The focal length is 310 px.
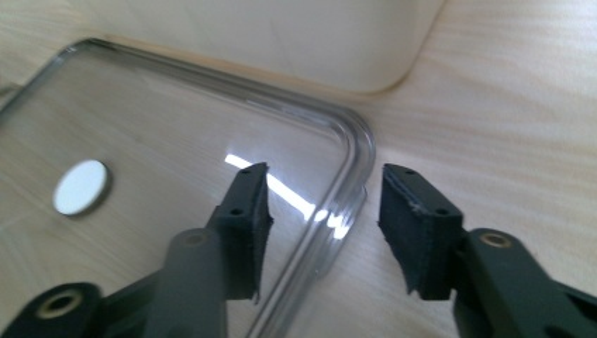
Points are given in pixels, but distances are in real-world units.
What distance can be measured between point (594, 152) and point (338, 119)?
10.7 centimetres

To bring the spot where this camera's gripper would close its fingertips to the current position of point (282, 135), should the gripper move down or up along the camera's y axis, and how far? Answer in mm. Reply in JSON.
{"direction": "up", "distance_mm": 24}

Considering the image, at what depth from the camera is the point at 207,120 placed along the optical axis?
0.613 feet

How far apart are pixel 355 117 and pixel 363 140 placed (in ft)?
0.048

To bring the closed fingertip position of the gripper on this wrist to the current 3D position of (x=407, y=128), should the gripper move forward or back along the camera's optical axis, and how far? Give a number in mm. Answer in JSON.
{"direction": "forward", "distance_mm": 38}

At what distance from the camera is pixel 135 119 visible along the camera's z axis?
0.207 meters

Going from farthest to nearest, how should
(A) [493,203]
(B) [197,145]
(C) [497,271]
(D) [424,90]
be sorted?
(B) [197,145] > (D) [424,90] > (A) [493,203] > (C) [497,271]

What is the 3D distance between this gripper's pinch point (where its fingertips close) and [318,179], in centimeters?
3.7

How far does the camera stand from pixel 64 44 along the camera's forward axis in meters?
0.291

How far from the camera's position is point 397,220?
8.6 centimetres

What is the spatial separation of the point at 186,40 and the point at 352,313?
189mm

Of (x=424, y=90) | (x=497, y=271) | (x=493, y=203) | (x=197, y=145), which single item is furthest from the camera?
(x=197, y=145)

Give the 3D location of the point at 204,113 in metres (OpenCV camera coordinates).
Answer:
(-0.058, -0.034, 0.190)

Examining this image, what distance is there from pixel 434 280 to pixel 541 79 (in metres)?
0.127

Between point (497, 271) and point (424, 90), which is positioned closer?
point (497, 271)

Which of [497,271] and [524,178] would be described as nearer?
[497,271]

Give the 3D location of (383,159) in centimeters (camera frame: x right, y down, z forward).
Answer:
(4.1, -0.4, 14.6)

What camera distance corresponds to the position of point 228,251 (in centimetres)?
7.1

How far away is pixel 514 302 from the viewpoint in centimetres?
5.2

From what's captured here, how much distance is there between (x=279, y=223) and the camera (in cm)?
14.3

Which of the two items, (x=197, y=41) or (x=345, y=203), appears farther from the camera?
(x=197, y=41)

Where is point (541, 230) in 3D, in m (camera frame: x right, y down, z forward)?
(0.091, 0.023, 0.114)

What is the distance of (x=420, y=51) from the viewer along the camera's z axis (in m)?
0.169

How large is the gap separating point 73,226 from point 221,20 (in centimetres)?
14.4

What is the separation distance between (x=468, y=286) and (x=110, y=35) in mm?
322

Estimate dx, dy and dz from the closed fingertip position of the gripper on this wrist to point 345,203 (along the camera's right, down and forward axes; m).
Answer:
(0.013, 0.009, 0.027)

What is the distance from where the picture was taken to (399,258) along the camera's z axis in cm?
8.8
